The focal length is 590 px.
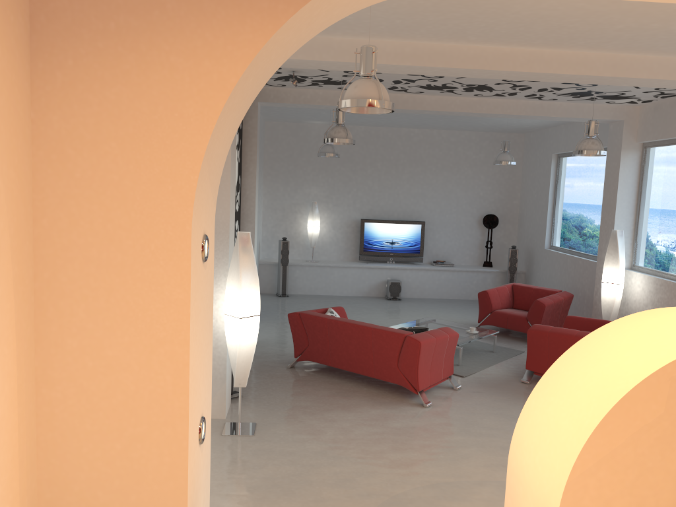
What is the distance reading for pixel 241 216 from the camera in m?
8.05

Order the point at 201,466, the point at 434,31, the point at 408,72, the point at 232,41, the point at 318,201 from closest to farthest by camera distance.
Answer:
the point at 232,41, the point at 201,466, the point at 434,31, the point at 408,72, the point at 318,201

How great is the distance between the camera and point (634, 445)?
207 cm

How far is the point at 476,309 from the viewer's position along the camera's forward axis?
1119cm

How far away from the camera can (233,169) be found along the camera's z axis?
213 inches

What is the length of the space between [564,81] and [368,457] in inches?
155

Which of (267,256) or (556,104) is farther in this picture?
(267,256)

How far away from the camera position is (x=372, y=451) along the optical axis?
494cm

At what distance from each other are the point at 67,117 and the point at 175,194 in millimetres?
405

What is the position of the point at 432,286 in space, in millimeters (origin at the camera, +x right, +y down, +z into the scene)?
(1945, 689, 12106)

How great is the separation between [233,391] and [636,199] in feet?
20.3

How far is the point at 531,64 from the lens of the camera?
5.27 m

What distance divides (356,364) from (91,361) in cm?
473

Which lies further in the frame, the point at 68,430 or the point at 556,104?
the point at 556,104

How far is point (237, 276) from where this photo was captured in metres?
4.99

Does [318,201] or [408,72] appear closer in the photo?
[408,72]

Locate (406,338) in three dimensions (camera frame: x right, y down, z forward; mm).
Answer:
(701, 862, 5952)

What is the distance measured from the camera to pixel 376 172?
487 inches

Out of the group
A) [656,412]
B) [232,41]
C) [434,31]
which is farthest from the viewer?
[434,31]

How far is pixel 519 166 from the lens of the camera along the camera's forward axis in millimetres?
12534

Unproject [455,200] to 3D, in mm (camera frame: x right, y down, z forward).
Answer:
(2509, -1138, 12537)

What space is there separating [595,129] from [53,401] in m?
6.70

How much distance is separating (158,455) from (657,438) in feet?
5.72
